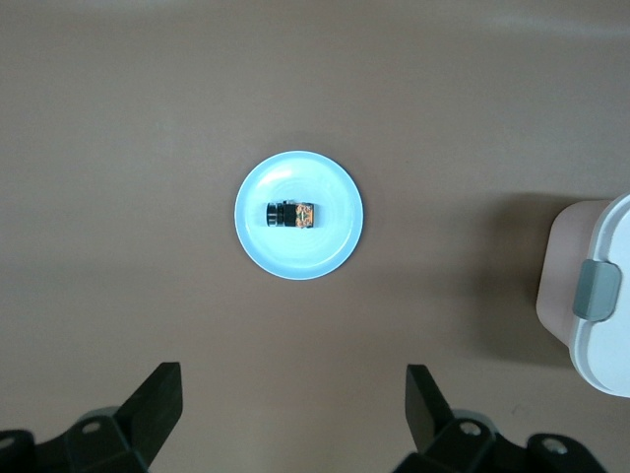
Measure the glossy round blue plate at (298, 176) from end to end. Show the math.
Actual span ≈ 18.5 cm
Edge pixels: (253, 169), (343, 260)
Span in the image = sqrt((343 - 253)^2 + (260 - 169)^2) = 128 px
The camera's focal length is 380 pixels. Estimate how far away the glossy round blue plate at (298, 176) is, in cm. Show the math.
Depth = focal length * actual span / span in the image = 380 * 18.5 / 128 = 54.9 cm
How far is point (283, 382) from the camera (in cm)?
60.8
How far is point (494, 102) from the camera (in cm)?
53.0
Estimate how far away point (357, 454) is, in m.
0.621
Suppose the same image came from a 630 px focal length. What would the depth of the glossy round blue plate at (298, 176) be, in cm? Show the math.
Depth = focal length * actual span / span in the image = 630 * 18.5 / 128 = 91.1 cm
